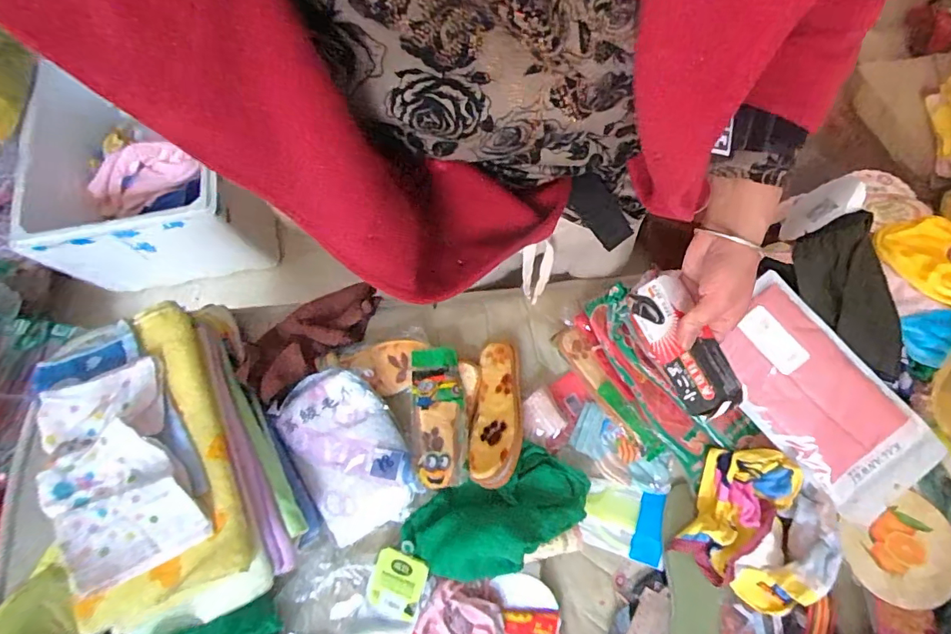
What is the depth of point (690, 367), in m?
0.436
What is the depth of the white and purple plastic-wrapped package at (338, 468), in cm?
62.3
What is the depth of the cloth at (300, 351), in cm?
67.5
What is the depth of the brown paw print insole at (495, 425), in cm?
64.5
